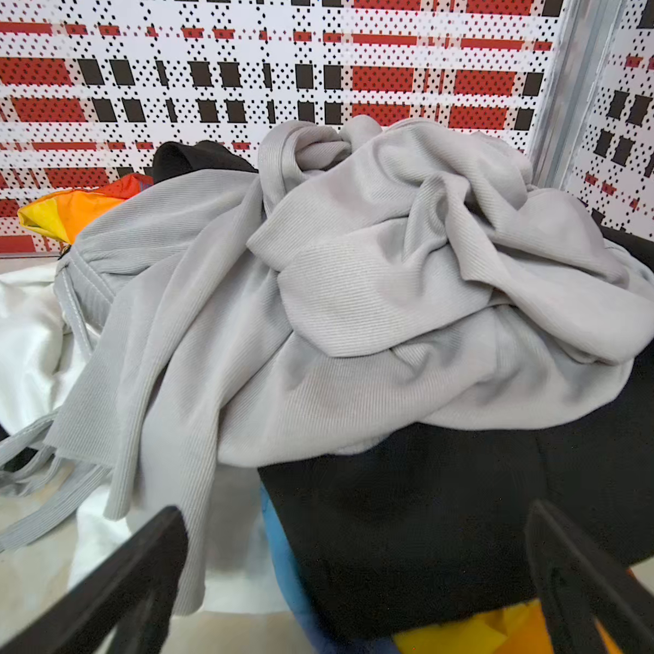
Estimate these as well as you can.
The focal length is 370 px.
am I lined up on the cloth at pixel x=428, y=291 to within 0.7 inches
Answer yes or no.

No

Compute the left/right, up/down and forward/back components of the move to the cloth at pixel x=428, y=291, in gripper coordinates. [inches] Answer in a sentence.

In the end effector's own frame, reaching the cloth at pixel x=428, y=291 takes a move of 1.1 inches to the right, 1.3 inches up and 2.7 inches forward.

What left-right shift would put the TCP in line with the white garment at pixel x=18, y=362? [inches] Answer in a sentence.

Lining my fingers up with the white garment at pixel x=18, y=362 takes a sideways move of 7.2 inches to the left.

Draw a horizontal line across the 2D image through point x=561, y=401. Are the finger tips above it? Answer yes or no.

No.

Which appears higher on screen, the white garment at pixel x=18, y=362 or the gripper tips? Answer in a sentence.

In the frame, the white garment at pixel x=18, y=362 appears higher than the gripper tips.

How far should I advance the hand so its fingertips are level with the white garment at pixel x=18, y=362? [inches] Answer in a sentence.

In the gripper's forward direction, the gap from the tips to the white garment at pixel x=18, y=362 measures 4.2 inches.

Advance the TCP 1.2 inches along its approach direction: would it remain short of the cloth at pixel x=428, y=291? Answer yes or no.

Yes

